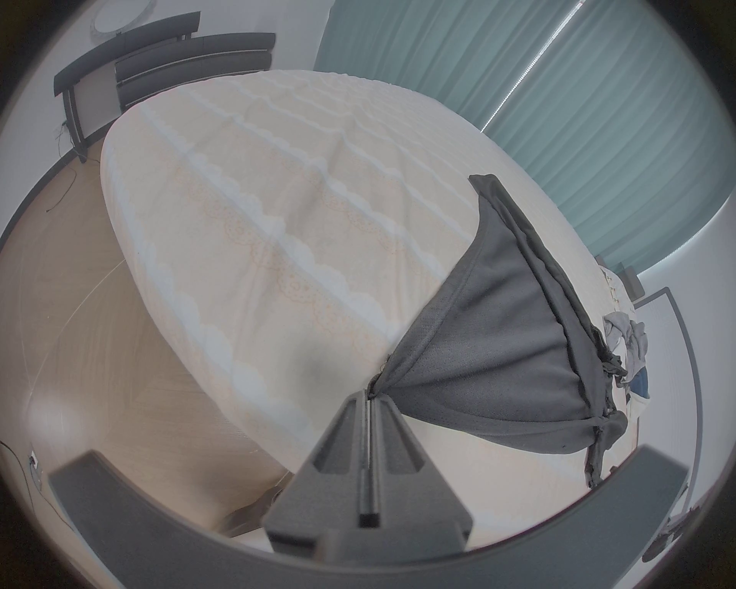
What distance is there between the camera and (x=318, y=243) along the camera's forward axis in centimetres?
13.0

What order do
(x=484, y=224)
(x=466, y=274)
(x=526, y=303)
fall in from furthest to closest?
(x=484, y=224) → (x=526, y=303) → (x=466, y=274)

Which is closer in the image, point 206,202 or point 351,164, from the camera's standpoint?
point 206,202

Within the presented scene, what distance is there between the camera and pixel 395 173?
0.20 metres

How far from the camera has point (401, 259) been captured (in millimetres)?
150

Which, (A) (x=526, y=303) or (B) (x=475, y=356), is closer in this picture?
(B) (x=475, y=356)

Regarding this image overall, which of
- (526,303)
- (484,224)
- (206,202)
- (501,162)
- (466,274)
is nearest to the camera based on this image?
(206,202)

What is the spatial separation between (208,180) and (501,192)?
14.90 inches

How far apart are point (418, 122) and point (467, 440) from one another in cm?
55.4

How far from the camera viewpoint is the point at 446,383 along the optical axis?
120 millimetres

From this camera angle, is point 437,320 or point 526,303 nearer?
point 437,320

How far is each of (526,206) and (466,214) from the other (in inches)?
13.51

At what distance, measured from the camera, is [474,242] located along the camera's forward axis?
0.653ft

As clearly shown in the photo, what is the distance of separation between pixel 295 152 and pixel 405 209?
12.0 centimetres

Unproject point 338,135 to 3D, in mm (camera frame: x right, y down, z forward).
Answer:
(-33, -188, 197)

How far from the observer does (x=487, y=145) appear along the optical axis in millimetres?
614

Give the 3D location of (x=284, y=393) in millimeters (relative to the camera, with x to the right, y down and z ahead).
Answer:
(-42, 50, 90)

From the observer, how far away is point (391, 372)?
0.11 metres

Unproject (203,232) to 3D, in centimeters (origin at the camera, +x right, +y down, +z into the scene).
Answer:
(-10.6, -4.0, 10.4)

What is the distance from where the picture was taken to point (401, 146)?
0.804 feet

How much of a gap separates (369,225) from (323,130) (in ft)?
0.51

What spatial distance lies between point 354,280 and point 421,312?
5.1cm

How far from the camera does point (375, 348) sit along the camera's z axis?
114mm
